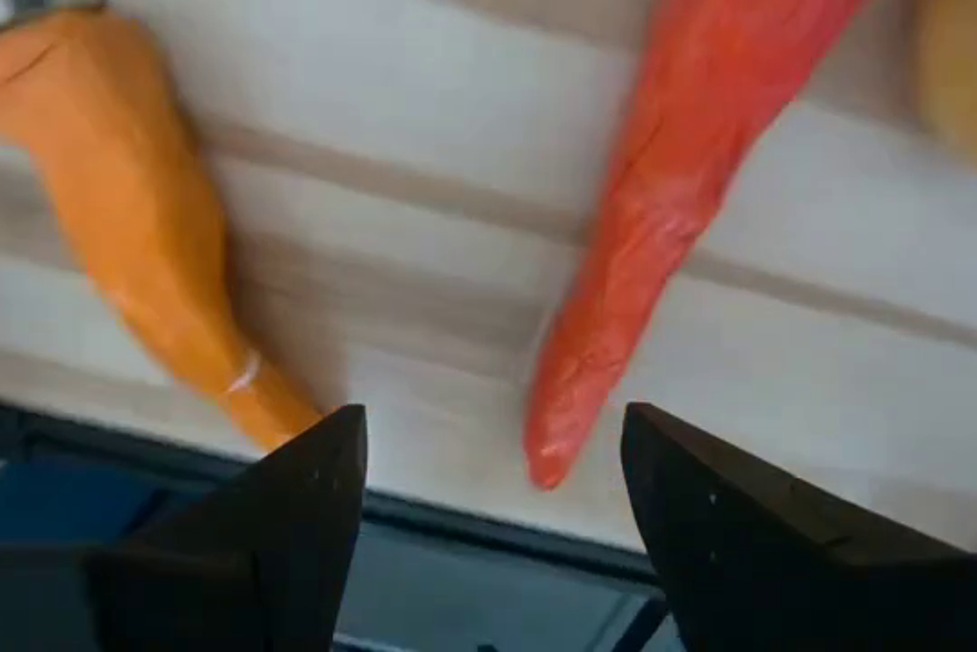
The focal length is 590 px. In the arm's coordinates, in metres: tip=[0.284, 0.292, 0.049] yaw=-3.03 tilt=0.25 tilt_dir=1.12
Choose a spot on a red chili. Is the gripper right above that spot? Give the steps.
Red chili: pixel (672, 200)
Spot straight below the gripper: (508, 286)
Error right in the image: about 0.033 m
Error up in the image: about 0.033 m
Image right, in the arm's axes = (cos(yaw), sin(yaw)) = (cos(-3.03), sin(-3.03)) = (-0.994, -0.111)
Image up, in the arm's axes = (-sin(yaw), cos(yaw)) = (0.111, -0.994)
Move = error right * image right + error up * image up = 0.033 * (-0.994, -0.111) + 0.033 * (0.111, -0.994) = (-0.029, -0.036) m
Goal = tip + move = (0.284, 0.292) + (-0.029, -0.036) = (0.255, 0.256) m
Length of the move = sqrt((-0.029)^2 + (-0.036)^2) = 0.046 m
Lined up (within 0.02 m)? 0.046 >= 0.02, so no
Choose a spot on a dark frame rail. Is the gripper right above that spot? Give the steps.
Dark frame rail: pixel (453, 526)
Spot straight below the gripper: (508, 286)
Error right in the image: about -0.012 m
Error up in the image: about -0.092 m
Image right, in the arm's axes = (cos(yaw), sin(yaw)) = (cos(-3.03), sin(-3.03)) = (-0.994, -0.111)
Image up, in the arm's axes = (-sin(yaw), cos(yaw)) = (0.111, -0.994)
Move = error right * image right + error up * image up = -0.012 * (-0.994, -0.111) + (-0.092) * (0.111, -0.994) = (0.002, 0.093) m
Goal = tip + move = (0.284, 0.292) + (0.002, 0.093) = (0.286, 0.385) m
Length of the move = sqrt(0.002^2 + 0.093^2) = 0.093 m
Lined up (within 0.02 m)? 0.093 >= 0.02, so no
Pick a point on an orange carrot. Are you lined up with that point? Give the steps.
Orange carrot: pixel (127, 216)
Spot straight below the gripper: (508, 286)
Error right in the image: about -0.080 m
Error up in the image: about 0.028 m
Image right, in the arm's axes = (cos(yaw), sin(yaw)) = (cos(-3.03), sin(-3.03)) = (-0.994, -0.111)
Image up, in the arm's axes = (-sin(yaw), cos(yaw)) = (0.111, -0.994)
Move = error right * image right + error up * image up = -0.080 * (-0.994, -0.111) + 0.028 * (0.111, -0.994) = (0.083, -0.019) m
Goal = tip + move = (0.284, 0.292) + (0.083, -0.019) = (0.367, 0.273) m
Length of the move = sqrt(0.083^2 + (-0.019)^2) = 0.085 m
Lined up (within 0.02 m)? 0.085 >= 0.02, so no
